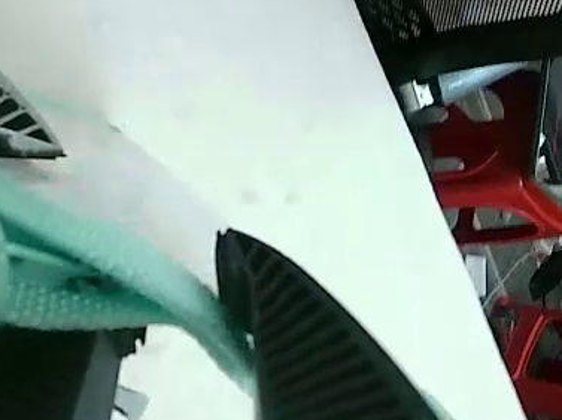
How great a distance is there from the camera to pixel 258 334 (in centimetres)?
10.8

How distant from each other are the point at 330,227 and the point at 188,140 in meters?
0.134

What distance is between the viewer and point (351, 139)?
1.533 feet

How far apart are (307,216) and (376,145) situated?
88mm

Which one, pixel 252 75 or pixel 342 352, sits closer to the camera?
pixel 342 352

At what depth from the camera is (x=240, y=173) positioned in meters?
0.390

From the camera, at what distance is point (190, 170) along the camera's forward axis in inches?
14.36

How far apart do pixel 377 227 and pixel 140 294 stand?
39.6 cm

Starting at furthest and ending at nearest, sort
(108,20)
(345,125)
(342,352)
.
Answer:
(345,125) → (108,20) → (342,352)

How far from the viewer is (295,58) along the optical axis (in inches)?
16.81

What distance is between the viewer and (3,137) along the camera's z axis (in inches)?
5.16

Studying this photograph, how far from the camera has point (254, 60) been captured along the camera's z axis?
401 mm

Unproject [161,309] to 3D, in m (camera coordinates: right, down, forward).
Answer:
(-0.020, 0.017, 0.114)

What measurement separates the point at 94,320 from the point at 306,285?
0.123ft

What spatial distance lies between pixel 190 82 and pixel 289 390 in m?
0.292

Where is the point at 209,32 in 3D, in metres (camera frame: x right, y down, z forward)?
(-0.041, -0.102, 0.378)

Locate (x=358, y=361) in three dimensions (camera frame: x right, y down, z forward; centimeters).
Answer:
(1.1, 2.1, 9.8)

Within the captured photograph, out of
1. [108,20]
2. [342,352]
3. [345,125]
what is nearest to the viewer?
[342,352]

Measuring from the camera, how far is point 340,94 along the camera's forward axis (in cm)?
45.8

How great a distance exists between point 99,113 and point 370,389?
0.265m

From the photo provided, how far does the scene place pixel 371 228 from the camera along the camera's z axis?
49.1 centimetres
